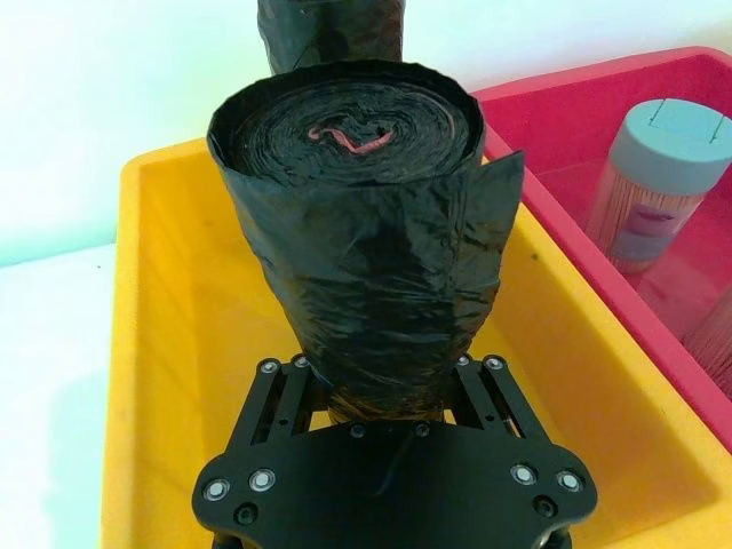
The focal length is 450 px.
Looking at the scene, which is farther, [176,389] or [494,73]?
[494,73]

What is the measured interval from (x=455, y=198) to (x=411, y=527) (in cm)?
6.5

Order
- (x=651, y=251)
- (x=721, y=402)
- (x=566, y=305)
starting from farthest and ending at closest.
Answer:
(x=651, y=251), (x=566, y=305), (x=721, y=402)

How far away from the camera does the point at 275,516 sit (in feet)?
0.303

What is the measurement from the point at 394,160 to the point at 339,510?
0.237 ft

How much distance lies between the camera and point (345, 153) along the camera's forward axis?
0.295 feet

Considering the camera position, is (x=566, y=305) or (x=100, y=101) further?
(x=100, y=101)

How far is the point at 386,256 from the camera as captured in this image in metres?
0.082

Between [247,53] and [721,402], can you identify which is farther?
[247,53]

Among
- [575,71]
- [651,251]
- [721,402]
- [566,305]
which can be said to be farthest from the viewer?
[575,71]

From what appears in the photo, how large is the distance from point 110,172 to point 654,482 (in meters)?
0.316

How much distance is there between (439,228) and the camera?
7.9 cm

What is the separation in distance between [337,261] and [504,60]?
25.8cm

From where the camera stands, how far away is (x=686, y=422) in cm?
13.5

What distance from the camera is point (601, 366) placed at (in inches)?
6.32

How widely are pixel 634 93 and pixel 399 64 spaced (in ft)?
0.835

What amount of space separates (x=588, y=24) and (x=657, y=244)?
0.149m

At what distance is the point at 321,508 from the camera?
94 millimetres

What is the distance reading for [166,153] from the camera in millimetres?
250

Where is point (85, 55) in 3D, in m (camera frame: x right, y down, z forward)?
(-0.142, -0.112, 0.226)

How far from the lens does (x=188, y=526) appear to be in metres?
0.170

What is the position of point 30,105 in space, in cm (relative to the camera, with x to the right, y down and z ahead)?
(-17.9, -9.1, 23.9)

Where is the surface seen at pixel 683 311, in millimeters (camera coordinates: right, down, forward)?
(176, 20, 246)
